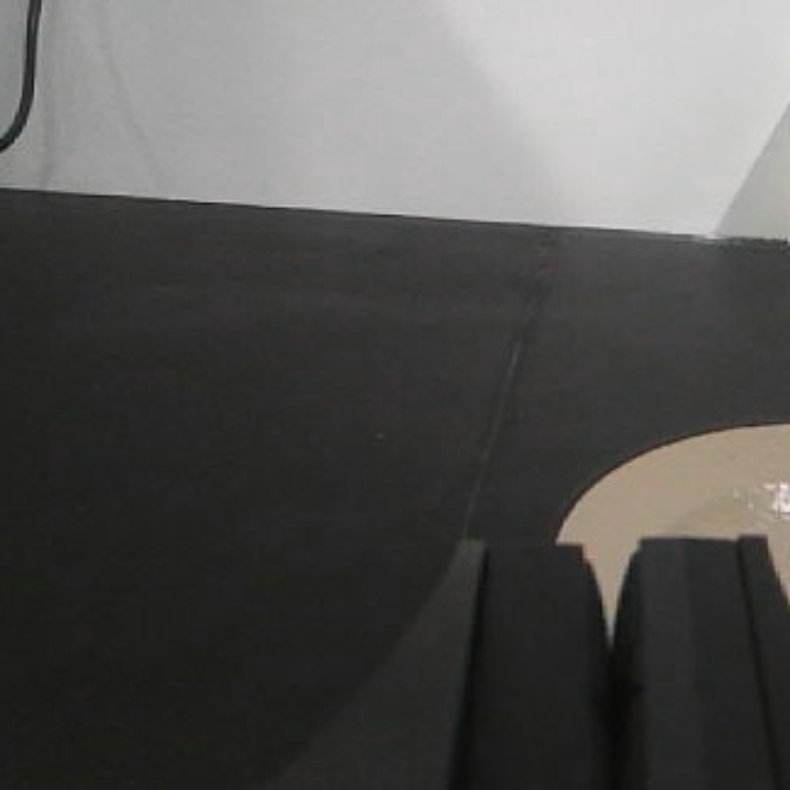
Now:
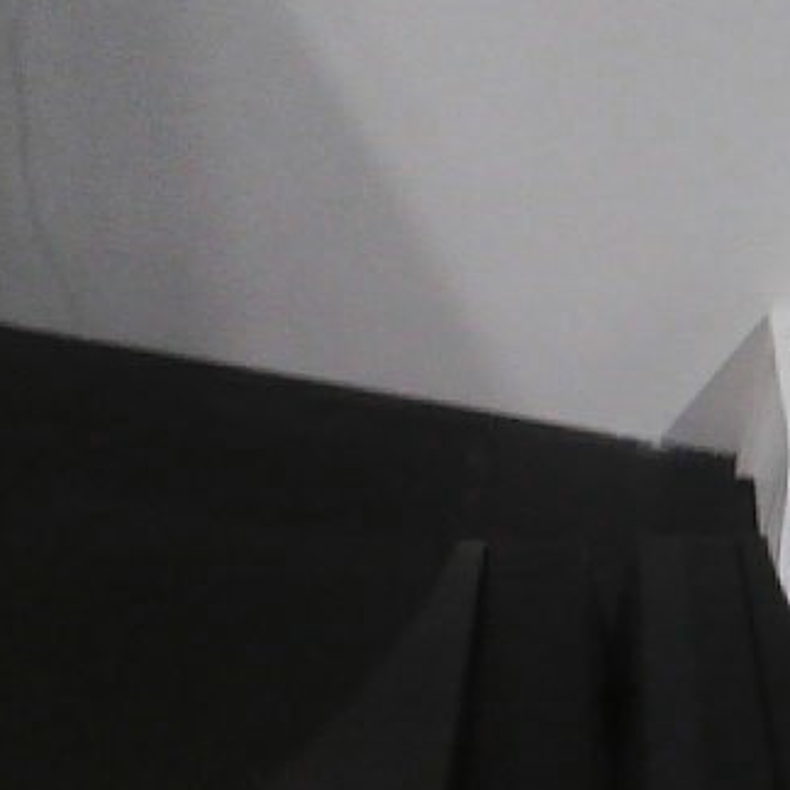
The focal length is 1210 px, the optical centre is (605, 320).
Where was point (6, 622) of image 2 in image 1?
[134, 357]
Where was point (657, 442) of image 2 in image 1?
[711, 235]
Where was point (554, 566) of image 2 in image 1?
on the gripper
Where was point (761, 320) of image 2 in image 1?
out of view
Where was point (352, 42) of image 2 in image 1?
out of view
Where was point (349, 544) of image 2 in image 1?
[435, 302]
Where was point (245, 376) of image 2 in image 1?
[321, 212]
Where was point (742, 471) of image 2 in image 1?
out of view
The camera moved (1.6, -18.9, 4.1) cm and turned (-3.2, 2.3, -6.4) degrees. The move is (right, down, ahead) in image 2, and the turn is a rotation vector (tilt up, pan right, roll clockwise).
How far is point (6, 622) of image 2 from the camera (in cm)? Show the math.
Match in image 1: (134, 357)
Lens distortion: too large to triangulate
Estimated depth: about 58.2 cm
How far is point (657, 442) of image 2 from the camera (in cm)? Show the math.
Match in image 1: (711, 235)
Lens distortion: small
With the camera's turn undone = (711, 235) rotated by (3.2, -2.3, 6.4) degrees = (675, 177)
Parallax in y = 177 - 442 = -265 px
Pixels from centre = 177 - 320 = -143 px
Depth = (focal length * move down - pixels from centre * move ahead) / parallax = (1210 * (-18.9) - (-143) * 4.1) / (-265) = (-22869 - (-586.3)) / (-265) = -22282.7 / (-265) = 84.1 cm
